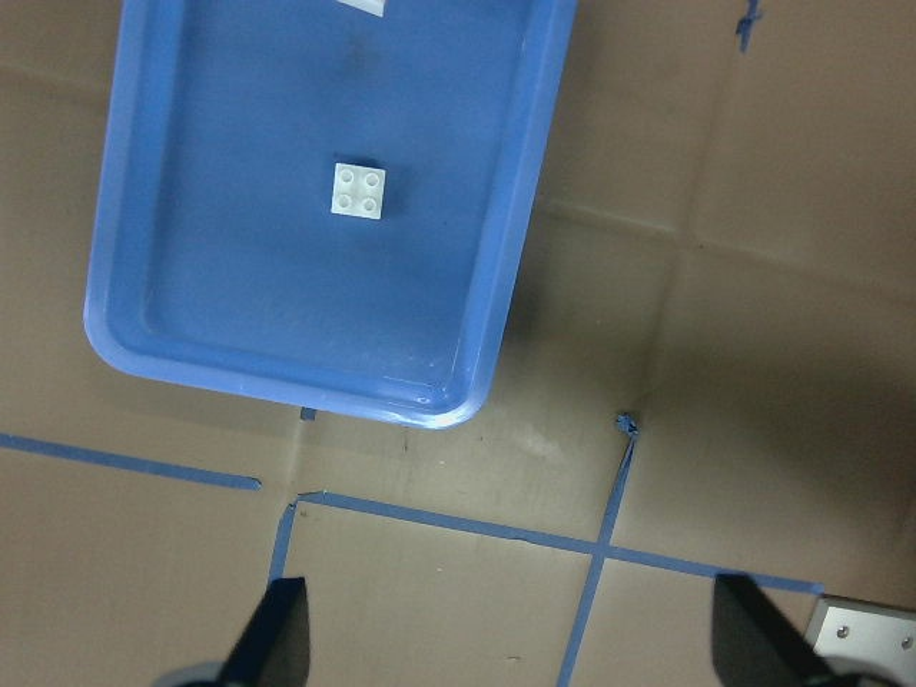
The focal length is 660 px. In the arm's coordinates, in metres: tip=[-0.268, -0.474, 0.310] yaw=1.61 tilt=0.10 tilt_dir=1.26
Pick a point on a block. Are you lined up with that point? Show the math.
Block: pixel (358, 185)
Going straight down, the gripper lands at: (441, 363)
Offset right in the picture ≈ -0.050 m
Offset up in the picture ≈ 0.122 m
Picture right, in the arm's axes = (cos(yaw), sin(yaw)) = (cos(1.61), sin(1.61)) = (-0.039, 0.999)
Picture up, in the arm's axes = (-sin(yaw), cos(yaw)) = (-0.999, -0.039)
Move = offset right · picture right + offset up · picture up = -0.050 · (-0.039, 0.999) + 0.122 · (-0.999, -0.039) = (-0.120, -0.055) m
New position = tip + move = (-0.268, -0.474) + (-0.120, -0.055) = (-0.388, -0.529) m
Distance to move = √((-0.120)² + (-0.055)²) = 0.132 m
Lined up (within 0.02 m)? 0.132 ≥ 0.02, so no
